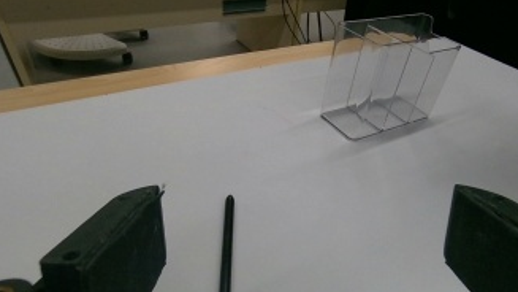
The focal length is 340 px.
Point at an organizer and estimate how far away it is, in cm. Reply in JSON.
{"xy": [392, 61], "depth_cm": 30.6}
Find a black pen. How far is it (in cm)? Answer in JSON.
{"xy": [225, 262], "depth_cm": 22.8}
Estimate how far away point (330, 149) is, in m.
0.341
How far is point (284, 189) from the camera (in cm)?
29.3
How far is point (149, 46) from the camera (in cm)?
194.7
